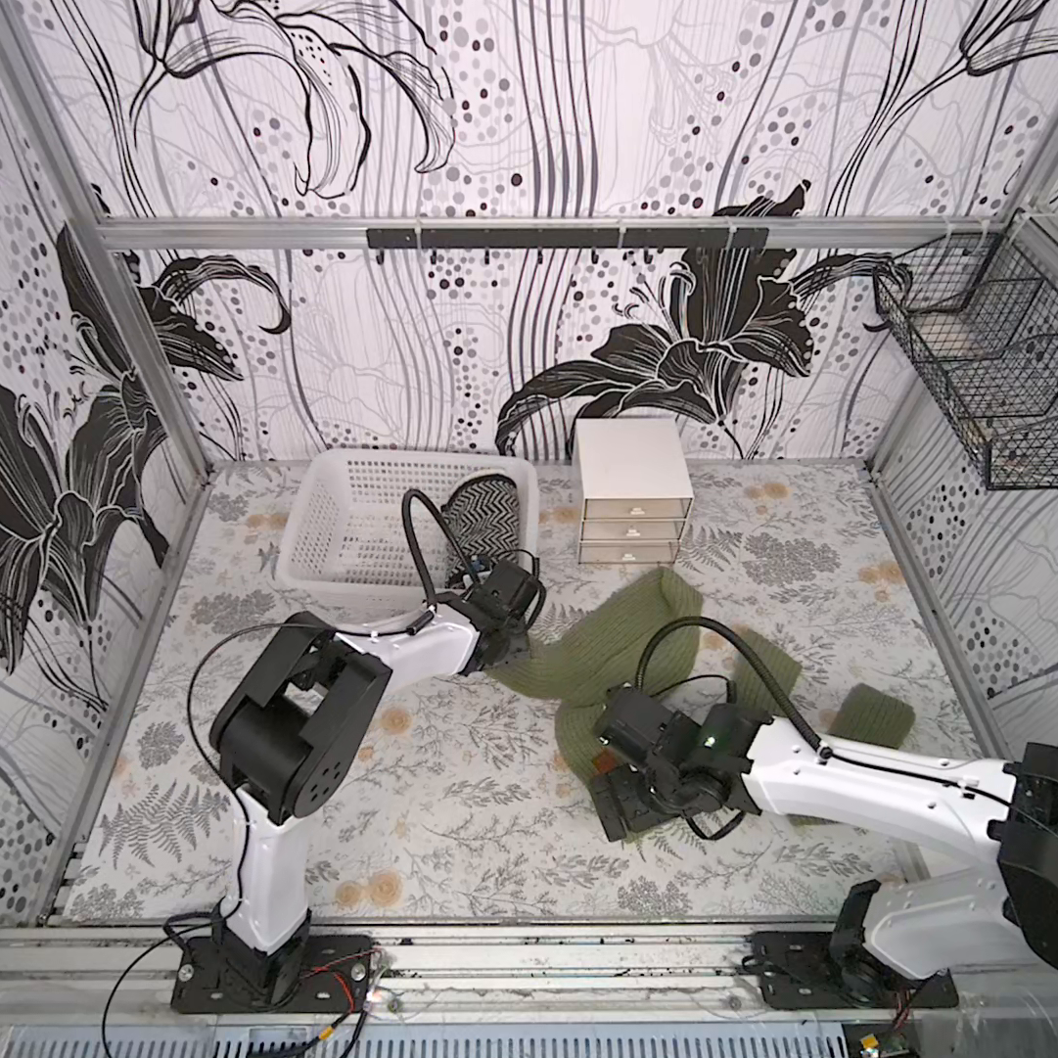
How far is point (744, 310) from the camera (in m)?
1.063
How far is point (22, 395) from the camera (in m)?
0.821
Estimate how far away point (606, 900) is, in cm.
80.1
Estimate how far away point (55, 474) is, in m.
0.883
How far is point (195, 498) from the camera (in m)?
1.257
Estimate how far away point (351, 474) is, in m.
1.128
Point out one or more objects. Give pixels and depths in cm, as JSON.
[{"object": "white slotted cable duct", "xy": [468, 1050], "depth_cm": 71.5}, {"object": "small black electronics box", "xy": [880, 1054], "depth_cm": 72.8}, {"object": "white small drawer box", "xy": [635, 481], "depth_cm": 102.0}]
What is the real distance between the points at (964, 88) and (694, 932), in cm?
100.5
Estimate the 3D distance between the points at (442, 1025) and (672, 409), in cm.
90.9
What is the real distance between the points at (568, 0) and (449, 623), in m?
0.667
